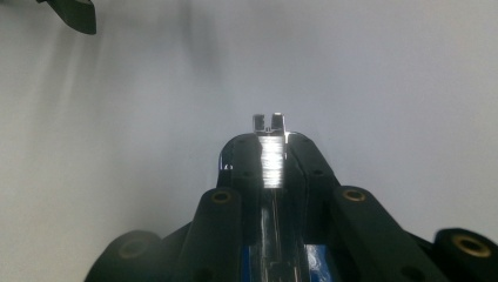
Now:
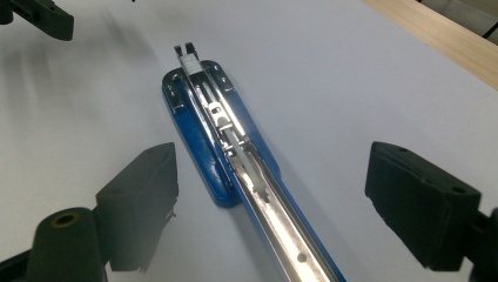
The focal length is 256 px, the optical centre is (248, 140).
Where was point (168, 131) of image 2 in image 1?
hidden
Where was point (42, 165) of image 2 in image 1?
[45, 217]
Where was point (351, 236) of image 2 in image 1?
out of view
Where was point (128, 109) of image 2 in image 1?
[168, 169]
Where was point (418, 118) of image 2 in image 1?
out of view
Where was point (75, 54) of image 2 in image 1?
[141, 53]
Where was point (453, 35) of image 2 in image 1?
out of view
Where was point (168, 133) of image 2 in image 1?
hidden
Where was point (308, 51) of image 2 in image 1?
[471, 157]
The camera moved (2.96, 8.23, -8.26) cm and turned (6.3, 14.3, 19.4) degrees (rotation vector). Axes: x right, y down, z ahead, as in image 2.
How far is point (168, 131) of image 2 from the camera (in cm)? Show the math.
Same point in image 1: hidden, so can't triangulate
Estimated depth ~ 20.6 cm
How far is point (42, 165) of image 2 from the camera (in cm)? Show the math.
Same point in image 1: (45, 217)
Lens distortion: small
Corrected for the turn = (45, 217) rotated by (-6.3, -14.3, -19.4) degrees = (-45, 376)
Shift in y = 376 - 165 = 211 px
Pixels from centre = 376 - 140 = 236 px
Depth = (focal length * move down - pixels from centre * move ahead) / shift = (256 * 8.23 - 236 * (-8.26)) / 211 = (2106.88 - (-1949.36)) / 211 = 4056.24 / 211 = 19.2 cm
